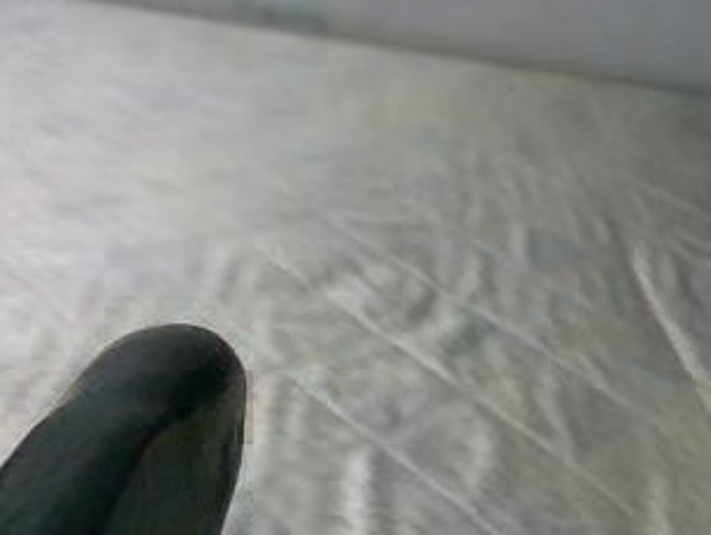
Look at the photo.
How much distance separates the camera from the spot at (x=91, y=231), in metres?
0.840 m
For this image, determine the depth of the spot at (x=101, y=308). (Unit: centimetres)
74.2 cm
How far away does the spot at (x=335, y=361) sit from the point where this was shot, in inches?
28.0 in
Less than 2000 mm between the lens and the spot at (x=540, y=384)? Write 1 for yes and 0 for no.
1
